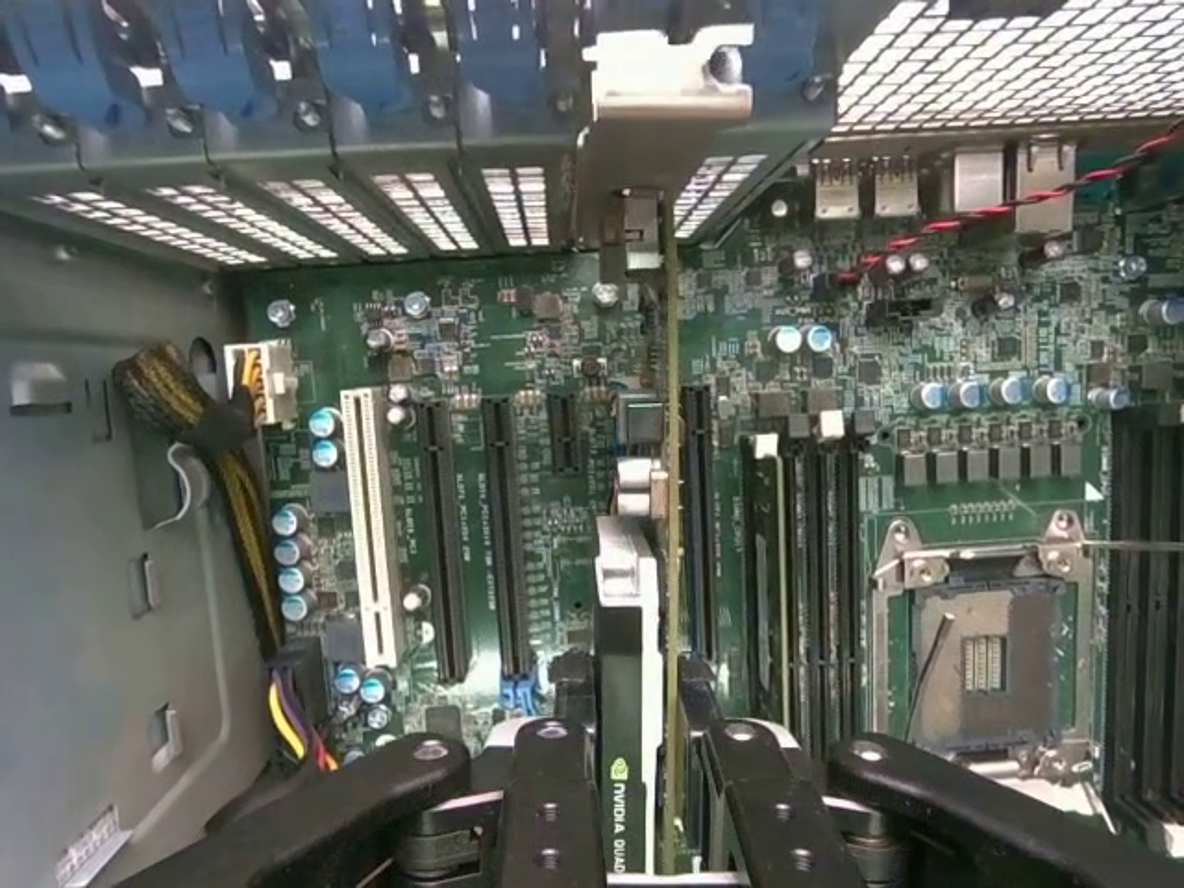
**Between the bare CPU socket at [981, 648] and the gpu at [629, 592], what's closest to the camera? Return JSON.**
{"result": "gpu"}

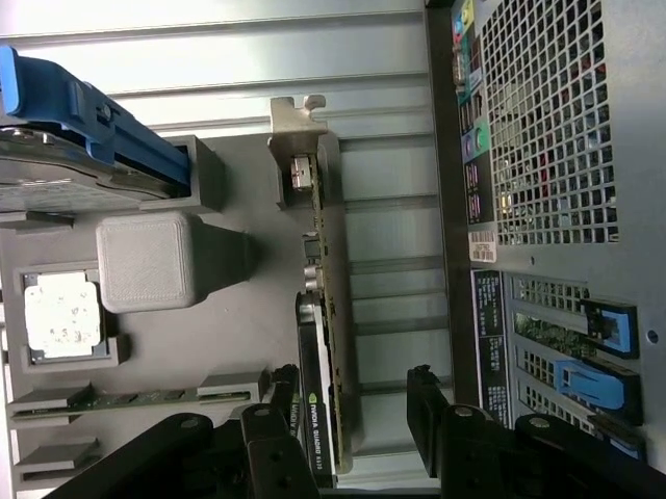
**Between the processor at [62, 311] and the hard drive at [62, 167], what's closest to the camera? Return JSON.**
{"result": "hard drive"}

